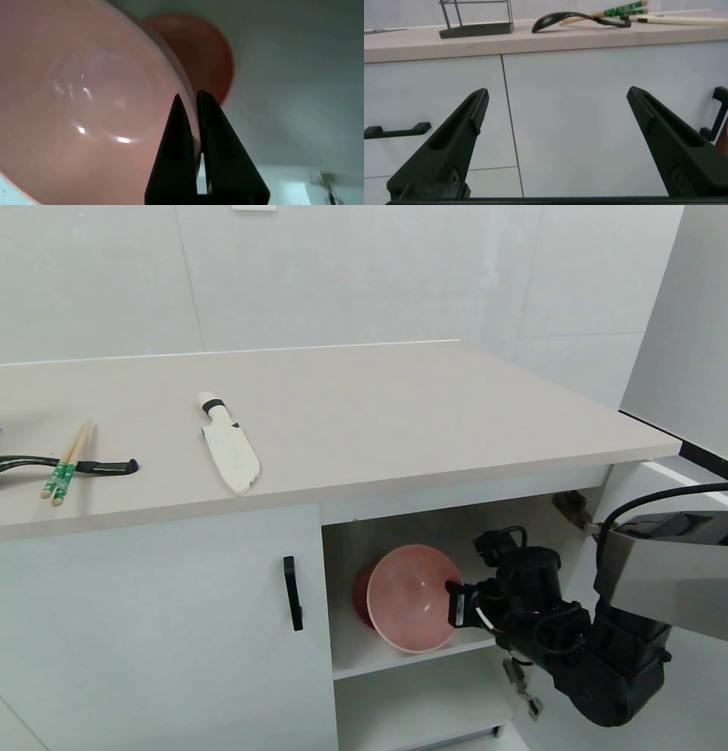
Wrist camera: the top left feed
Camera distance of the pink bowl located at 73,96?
I'd estimate 0.164 metres.
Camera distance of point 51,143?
I'd estimate 0.162 metres.
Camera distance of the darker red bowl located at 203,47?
I'd estimate 0.240 metres.
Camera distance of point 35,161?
I'd estimate 0.155 metres.
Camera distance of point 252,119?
I'd estimate 0.196 metres.
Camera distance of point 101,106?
I'd estimate 0.166 metres.
